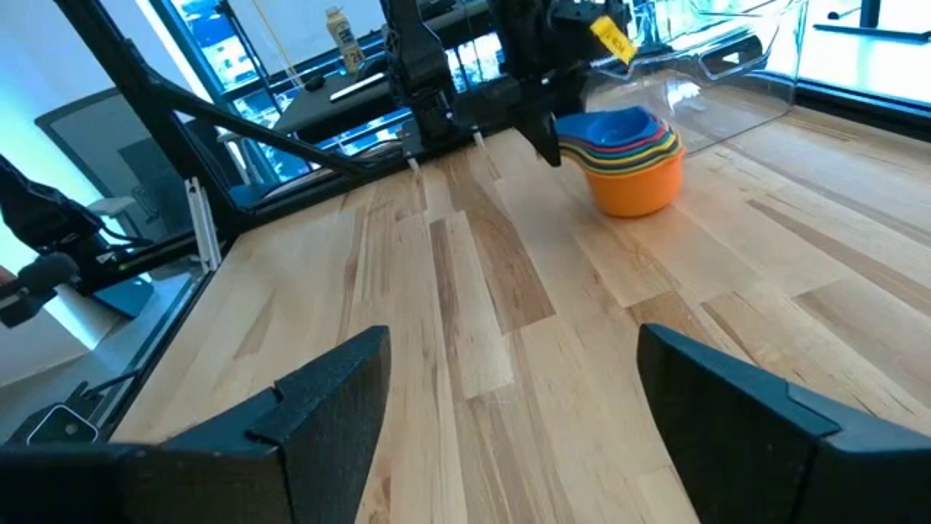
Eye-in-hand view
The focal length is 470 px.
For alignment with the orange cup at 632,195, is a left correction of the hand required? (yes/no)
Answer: No.
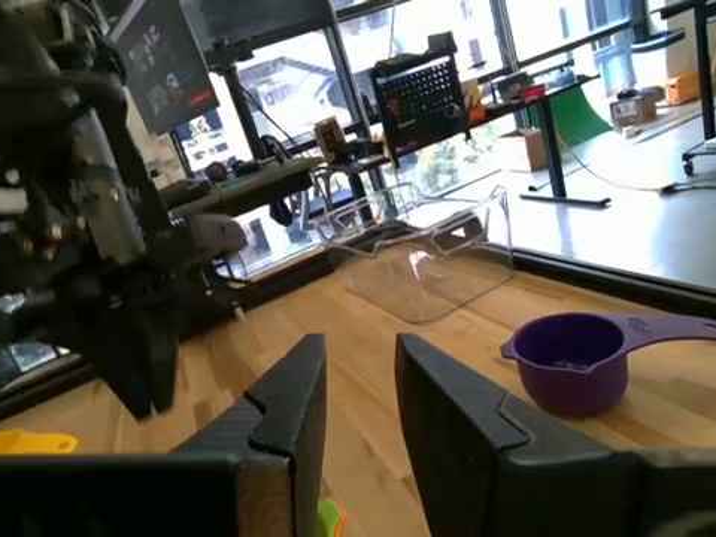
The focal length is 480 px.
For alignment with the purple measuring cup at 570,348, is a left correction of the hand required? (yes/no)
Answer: No.
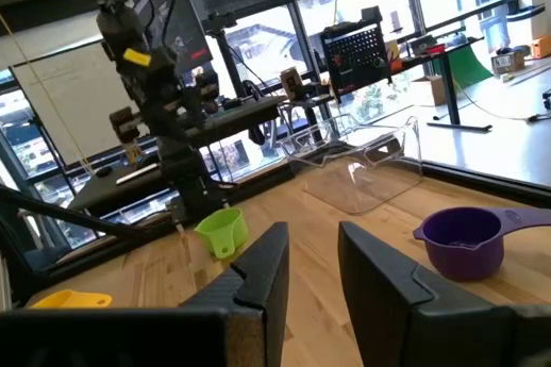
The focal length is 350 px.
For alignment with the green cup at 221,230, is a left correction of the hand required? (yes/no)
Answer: Yes.
